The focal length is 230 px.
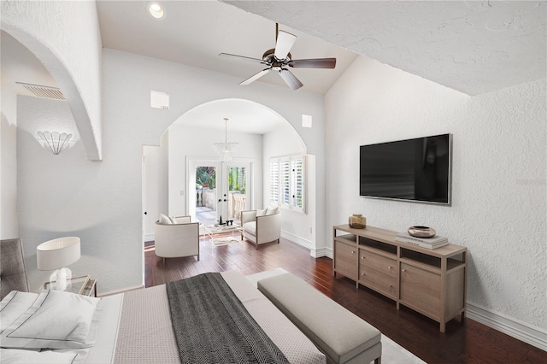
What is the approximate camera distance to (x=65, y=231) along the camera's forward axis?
2682mm

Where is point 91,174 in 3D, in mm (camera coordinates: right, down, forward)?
(-2147, -86, 2775)

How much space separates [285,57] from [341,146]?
2100mm

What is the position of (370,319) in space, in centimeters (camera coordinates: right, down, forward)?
(102, 144, 246)

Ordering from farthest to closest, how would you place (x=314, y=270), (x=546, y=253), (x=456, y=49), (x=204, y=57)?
(x=314, y=270), (x=204, y=57), (x=546, y=253), (x=456, y=49)

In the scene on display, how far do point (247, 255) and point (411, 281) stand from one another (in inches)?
109

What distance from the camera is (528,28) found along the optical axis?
133cm

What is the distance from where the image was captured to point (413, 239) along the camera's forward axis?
2496 mm

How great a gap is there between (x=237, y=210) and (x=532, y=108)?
6052mm

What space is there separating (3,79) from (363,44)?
3149 mm

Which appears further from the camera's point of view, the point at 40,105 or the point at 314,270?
the point at 314,270

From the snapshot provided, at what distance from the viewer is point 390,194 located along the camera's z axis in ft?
10.6

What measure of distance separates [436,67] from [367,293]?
2576mm

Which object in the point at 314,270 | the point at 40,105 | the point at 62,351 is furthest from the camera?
the point at 314,270

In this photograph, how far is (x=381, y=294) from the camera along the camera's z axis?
2893 millimetres

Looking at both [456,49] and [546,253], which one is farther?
[546,253]

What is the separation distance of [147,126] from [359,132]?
3.07 m

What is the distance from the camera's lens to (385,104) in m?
3.31

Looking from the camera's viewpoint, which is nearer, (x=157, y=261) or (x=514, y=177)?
(x=514, y=177)

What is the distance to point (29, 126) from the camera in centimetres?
251

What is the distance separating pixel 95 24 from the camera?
7.50 ft

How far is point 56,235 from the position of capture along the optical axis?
266cm

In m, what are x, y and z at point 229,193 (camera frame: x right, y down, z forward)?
(-1.27, 0.33, 6.77)
